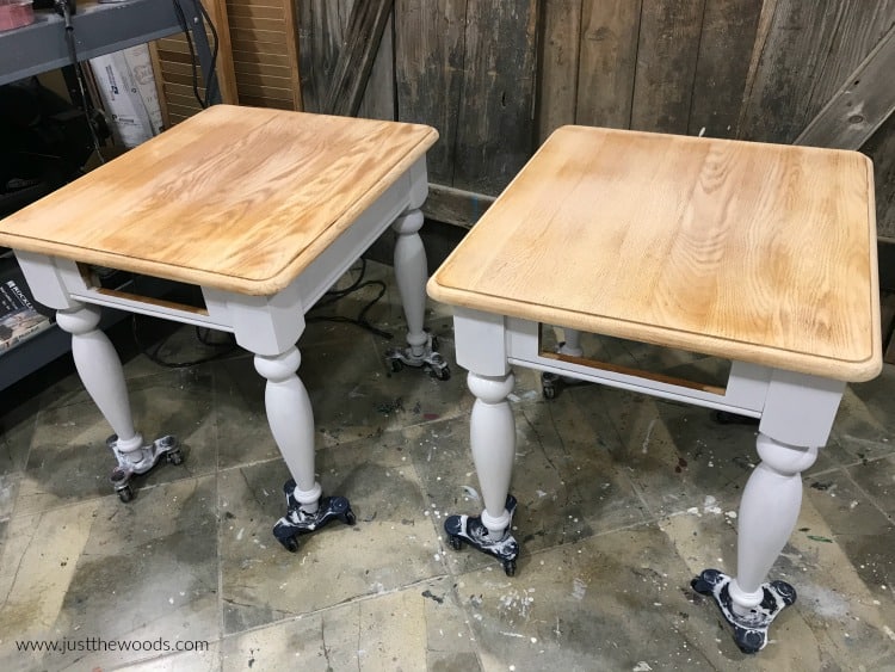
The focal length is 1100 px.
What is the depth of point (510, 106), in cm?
217.6
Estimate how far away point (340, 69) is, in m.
2.310
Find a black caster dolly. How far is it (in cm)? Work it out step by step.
Pixel: (755, 617)
Edges: (692, 580), (772, 620)
Span in pixels = sqrt((772 - 692)^2 + (620 - 580)^2) = 89 px
True span: about 13.5 cm
Distance from the camera = focal length * true span / span in pixels = 1100 * 13.5 / 89 = 166.9 cm
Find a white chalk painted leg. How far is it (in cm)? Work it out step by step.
Pixel: (773, 504)
Edges: (738, 645), (807, 375)
Span in pixels = sqrt((807 - 738)^2 + (645 - 375)^2) = 279 px
True span: about 38.6 cm
Distance from the camera = focal length * true span / span in pixels = 1100 * 38.6 / 279 = 152.2 cm
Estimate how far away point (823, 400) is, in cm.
141.0
